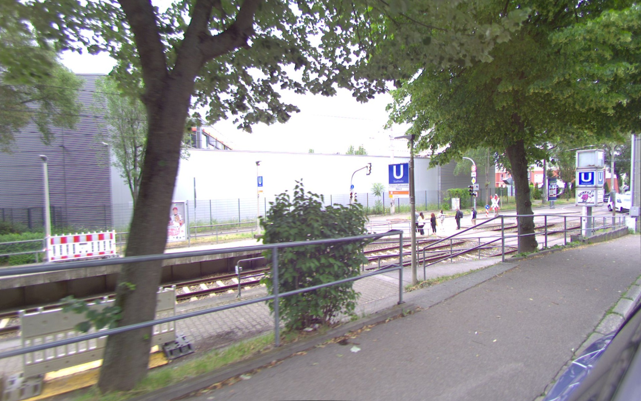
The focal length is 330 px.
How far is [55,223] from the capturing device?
85.8 feet

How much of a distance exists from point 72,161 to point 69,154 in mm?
559

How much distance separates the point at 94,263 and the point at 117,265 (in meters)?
0.74

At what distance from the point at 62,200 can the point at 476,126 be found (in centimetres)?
3023

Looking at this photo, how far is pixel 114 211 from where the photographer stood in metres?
27.0

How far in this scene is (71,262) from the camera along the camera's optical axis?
40.6ft

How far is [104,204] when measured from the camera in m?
23.8

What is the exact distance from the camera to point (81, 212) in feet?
86.9

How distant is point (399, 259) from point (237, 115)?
39.2 feet

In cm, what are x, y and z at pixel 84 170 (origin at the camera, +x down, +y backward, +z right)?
(-196, -2636, -1840)

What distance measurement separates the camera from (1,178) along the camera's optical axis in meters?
25.9

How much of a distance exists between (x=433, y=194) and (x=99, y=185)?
40.7 m

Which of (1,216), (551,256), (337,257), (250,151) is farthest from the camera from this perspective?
(250,151)

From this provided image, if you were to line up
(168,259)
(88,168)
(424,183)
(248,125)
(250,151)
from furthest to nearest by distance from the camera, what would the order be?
(424,183) → (250,151) → (88,168) → (168,259) → (248,125)

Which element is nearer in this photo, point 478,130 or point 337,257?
point 478,130

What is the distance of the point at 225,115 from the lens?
7.09 meters

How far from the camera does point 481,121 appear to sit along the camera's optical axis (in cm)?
734

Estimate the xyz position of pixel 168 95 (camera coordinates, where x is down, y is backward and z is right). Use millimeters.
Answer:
(-924, -3139, -1396)

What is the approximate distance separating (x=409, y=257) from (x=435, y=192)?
34.6m

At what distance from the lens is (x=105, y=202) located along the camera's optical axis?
26594 mm

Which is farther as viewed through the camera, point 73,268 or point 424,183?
point 424,183

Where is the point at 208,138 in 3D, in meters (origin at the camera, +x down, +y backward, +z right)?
(-7.95, -47.04, -15.25)
